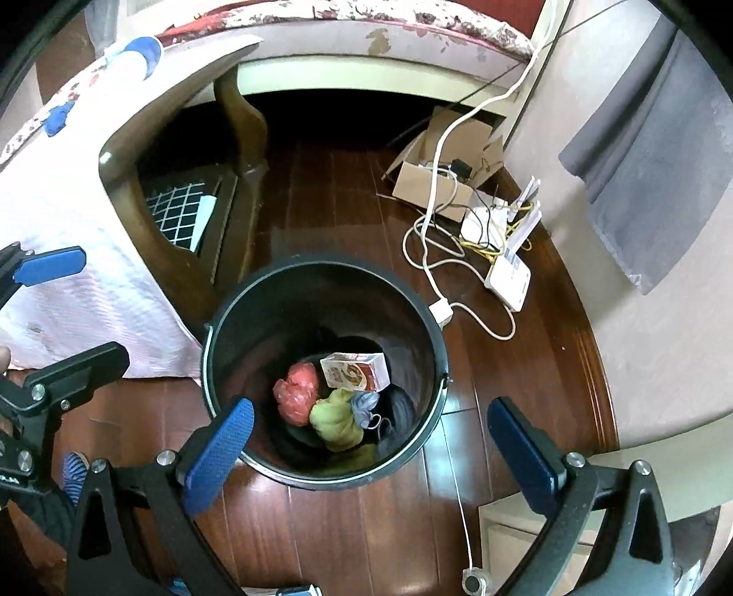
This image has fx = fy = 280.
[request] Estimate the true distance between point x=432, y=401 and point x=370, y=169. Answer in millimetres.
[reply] about 747 mm
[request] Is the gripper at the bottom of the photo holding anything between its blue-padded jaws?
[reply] No, its jaws are open and not gripping anything.
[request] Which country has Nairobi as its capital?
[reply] Nairobi is the capital of Kenya.
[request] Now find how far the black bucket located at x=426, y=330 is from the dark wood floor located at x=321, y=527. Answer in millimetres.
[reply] about 381 mm
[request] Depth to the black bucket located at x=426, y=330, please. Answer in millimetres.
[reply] about 288 mm
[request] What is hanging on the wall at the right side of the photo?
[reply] A grey cloth
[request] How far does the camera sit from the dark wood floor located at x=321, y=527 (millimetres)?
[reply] about 374 mm
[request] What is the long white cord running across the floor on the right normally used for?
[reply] Supplying electrical power
